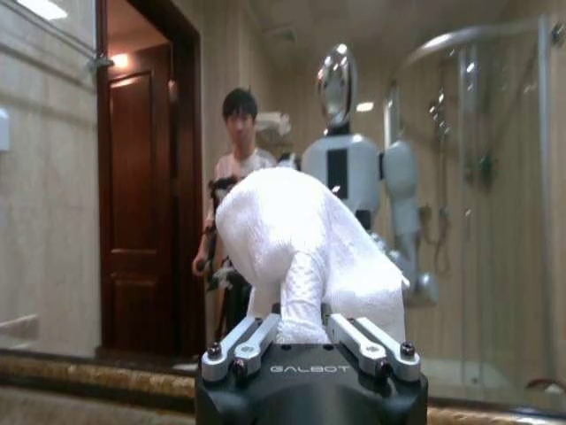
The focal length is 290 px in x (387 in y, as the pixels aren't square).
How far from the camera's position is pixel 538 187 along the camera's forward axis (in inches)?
67.14

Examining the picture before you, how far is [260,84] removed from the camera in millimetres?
2397

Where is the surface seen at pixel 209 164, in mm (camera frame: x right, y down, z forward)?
(-556, -263, 2044)

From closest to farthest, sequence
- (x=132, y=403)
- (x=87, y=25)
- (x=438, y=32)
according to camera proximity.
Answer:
(x=132, y=403), (x=87, y=25), (x=438, y=32)

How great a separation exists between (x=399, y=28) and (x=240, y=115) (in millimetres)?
1662

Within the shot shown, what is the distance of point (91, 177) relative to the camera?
120.4cm

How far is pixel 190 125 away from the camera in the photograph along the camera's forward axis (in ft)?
6.418

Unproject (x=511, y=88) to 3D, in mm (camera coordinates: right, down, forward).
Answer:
(1584, -661, 2035)

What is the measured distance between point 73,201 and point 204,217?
91.5 centimetres

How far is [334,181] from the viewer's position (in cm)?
100.6

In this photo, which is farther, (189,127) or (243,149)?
(189,127)

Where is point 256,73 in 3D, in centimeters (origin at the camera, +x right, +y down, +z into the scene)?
(-24.8, -84.7, 233.3)

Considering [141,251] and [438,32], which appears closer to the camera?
[141,251]

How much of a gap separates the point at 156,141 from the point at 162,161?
0.118 metres

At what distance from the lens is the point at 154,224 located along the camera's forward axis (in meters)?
1.998

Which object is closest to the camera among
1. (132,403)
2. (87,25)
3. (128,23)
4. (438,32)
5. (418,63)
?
(132,403)

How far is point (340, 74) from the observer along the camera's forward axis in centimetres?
105.7

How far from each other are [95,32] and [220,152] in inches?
35.78

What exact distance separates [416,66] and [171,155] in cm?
185.7

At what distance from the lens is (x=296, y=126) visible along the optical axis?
290.9cm

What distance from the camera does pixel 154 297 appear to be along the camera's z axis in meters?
1.995

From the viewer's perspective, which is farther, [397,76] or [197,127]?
[397,76]

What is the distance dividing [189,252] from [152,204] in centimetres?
37.1
